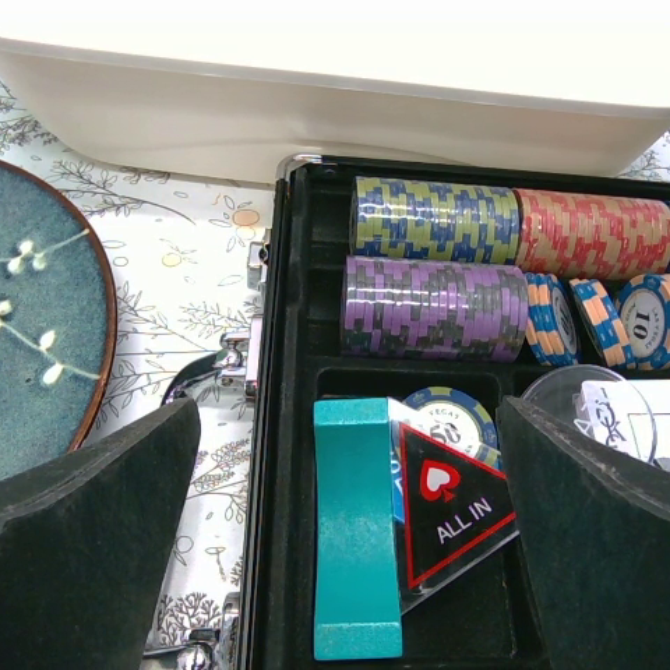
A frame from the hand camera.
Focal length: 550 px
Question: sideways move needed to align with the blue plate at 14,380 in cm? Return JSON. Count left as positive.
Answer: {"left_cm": 12.2}

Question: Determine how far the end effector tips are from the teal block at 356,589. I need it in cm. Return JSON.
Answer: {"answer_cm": 5.5}

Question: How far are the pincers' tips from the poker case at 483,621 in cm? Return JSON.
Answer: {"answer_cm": 8.9}

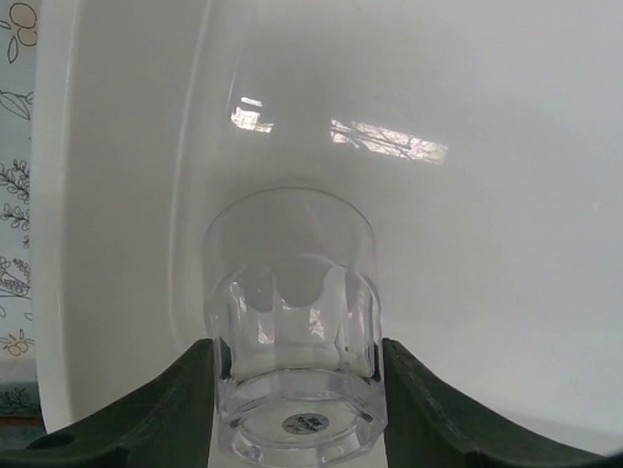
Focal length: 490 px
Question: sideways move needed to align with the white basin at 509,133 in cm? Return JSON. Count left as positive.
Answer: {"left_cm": -7.8}

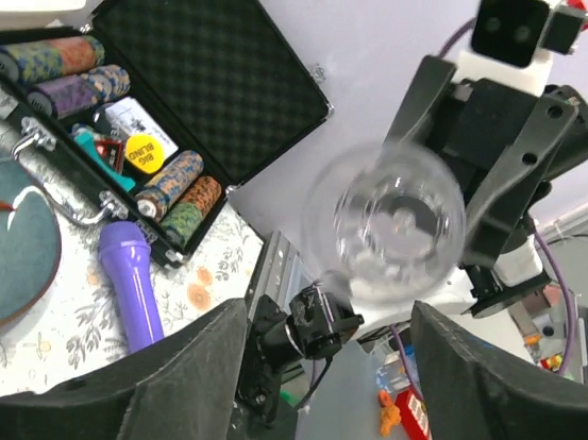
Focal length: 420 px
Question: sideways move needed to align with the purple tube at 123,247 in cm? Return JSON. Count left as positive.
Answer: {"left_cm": 20.8}

